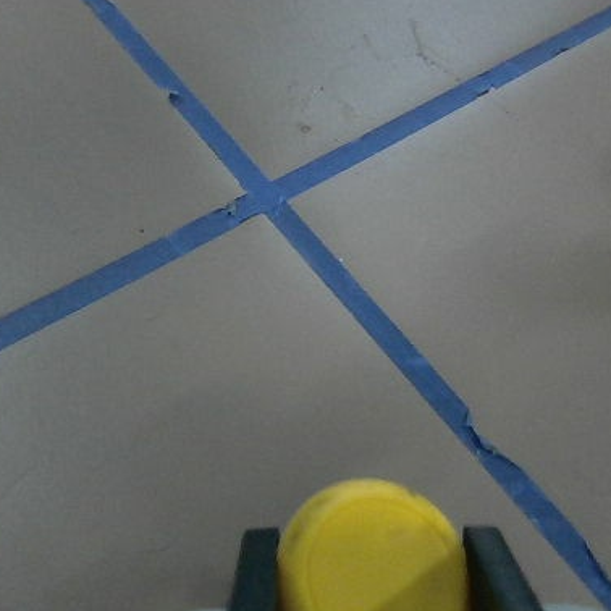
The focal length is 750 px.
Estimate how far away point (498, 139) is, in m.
0.30
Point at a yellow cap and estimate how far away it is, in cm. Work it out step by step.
Position in the image: (374, 605)
Edges: (280, 586), (466, 586)
Apparent size = 466 - 280 = 186 px
Physical size ≈ 3.4 cm
Depth = focal length × physical size / apparent size = 750 × 3.4 / 186 = 13.7 cm
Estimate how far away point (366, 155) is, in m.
0.29
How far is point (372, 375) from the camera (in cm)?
24.4
